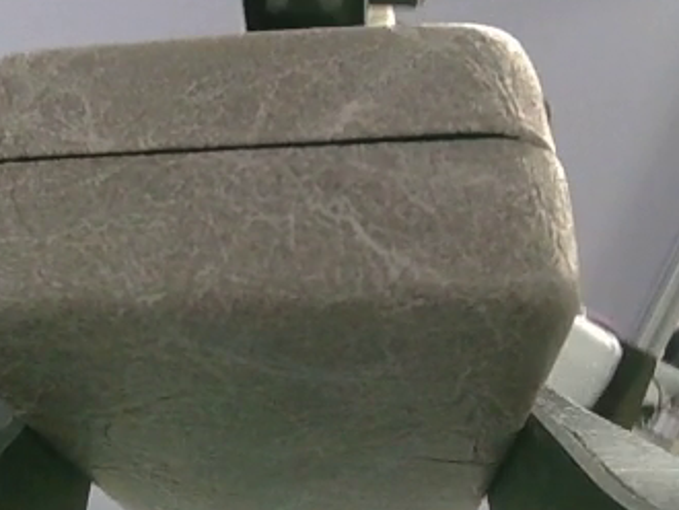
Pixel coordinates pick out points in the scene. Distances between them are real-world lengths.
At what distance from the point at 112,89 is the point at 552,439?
2.52 inches

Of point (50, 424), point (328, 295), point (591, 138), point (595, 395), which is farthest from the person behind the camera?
point (591, 138)

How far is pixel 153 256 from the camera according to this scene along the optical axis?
0.239 ft

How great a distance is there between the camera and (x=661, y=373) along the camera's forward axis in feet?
3.677

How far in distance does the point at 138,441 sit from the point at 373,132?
0.053 m

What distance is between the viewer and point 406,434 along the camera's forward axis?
10.2 cm

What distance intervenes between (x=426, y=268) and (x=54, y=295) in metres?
0.034

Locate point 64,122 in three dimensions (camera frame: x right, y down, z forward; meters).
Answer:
(-0.027, -0.013, 0.079)

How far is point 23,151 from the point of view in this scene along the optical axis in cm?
7.8

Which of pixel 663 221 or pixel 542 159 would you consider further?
pixel 663 221

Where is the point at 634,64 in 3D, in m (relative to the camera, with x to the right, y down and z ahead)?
(0.305, -0.197, 0.841)

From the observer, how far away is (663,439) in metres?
1.146

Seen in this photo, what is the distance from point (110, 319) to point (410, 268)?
27 millimetres

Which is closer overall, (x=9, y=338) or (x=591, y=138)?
(x=9, y=338)

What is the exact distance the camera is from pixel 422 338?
0.251ft

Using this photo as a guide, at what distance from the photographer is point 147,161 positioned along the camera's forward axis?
3.02 inches

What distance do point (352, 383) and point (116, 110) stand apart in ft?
0.123

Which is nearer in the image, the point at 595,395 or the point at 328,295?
the point at 328,295

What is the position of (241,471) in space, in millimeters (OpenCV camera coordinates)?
(-14, 32, 118)

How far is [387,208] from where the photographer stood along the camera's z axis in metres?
0.074

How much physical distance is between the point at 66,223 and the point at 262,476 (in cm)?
6.0

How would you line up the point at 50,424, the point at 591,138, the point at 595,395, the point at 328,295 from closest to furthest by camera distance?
the point at 328,295, the point at 50,424, the point at 595,395, the point at 591,138

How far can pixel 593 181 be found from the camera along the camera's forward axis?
86.0 cm
